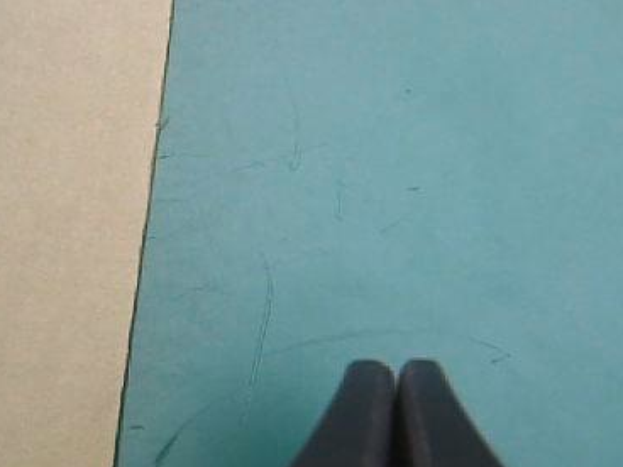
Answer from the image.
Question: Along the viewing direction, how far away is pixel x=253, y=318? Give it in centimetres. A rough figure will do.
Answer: That's 28 centimetres.

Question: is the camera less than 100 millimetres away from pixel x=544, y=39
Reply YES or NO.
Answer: NO

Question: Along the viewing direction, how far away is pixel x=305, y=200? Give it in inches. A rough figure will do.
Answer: About 11 inches from the camera.

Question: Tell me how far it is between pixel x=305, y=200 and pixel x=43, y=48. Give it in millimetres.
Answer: Estimated: 101 millimetres.

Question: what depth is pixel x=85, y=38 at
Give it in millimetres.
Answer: That's 290 millimetres.

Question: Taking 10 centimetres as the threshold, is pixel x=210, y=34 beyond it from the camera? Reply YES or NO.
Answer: YES

